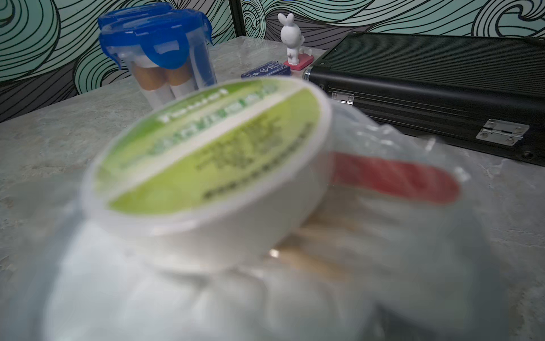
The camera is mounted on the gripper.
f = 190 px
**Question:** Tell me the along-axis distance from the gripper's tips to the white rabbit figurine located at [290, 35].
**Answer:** Approximately 16.1 in.

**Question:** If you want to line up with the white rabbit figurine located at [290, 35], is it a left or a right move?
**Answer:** Right.

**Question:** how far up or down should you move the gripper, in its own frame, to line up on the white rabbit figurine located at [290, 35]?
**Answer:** Up: 5.6 in.

